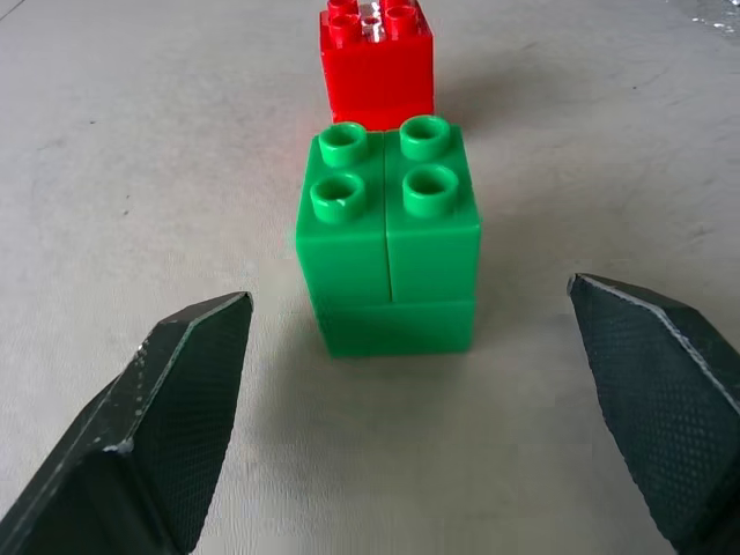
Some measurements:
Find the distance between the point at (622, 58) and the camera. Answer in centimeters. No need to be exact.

17 centimeters.

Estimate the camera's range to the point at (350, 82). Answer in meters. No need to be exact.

0.13 meters.

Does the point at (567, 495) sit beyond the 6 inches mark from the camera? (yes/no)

No.

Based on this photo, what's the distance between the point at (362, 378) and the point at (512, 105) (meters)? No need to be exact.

0.11 meters.

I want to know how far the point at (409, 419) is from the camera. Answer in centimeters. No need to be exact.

9 centimeters.

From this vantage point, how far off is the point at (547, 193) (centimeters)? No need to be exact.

13 centimeters.

